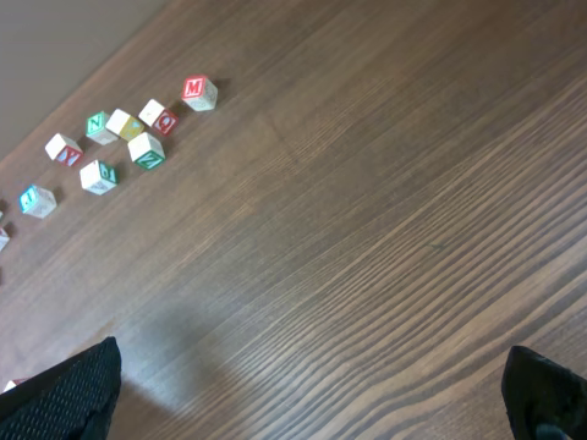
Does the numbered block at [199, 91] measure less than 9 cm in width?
yep
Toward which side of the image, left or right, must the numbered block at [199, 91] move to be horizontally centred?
right
